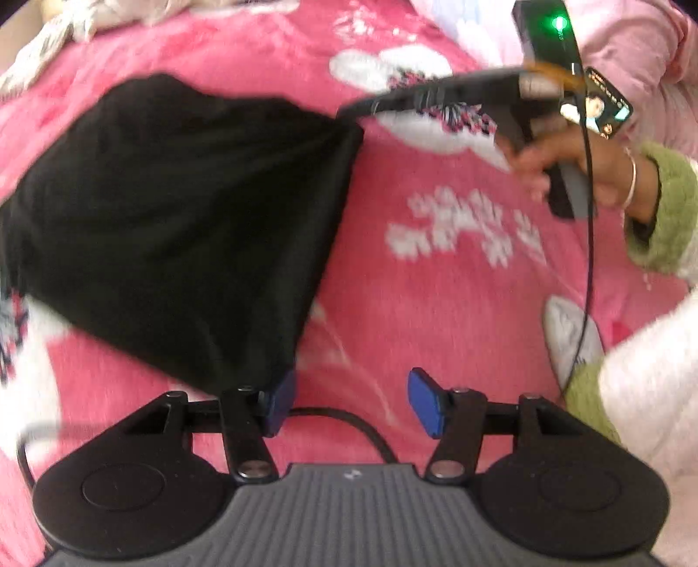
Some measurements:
What depth would a depth sensor at the camera report for pixel (152, 168)? Tell me briefly.
Maybe 0.191 meters.
Checking: how far is the black garment at pixel (174, 227) from my camera right now? Tell me briefly.
0.183 meters from the camera.
Pixel (343, 234) or pixel (241, 250): which one is farther away from the camera? Tell me briefly.
Pixel (343, 234) is the farther one.
Judging from the image, how far is pixel (241, 250) from the black garment at pixel (174, 227)? Tell me briefly.
approx 0.049 meters
Find the distance between pixel (390, 146) and the camera. Tell me briefly.
Depth: 0.277 meters.
From where this photo was taken, how far away is pixel (490, 366)? Tell me briefly.
Roughly 0.226 meters.
What's the camera's distance to pixel (446, 299)? Tell me briefly.
About 0.234 meters.
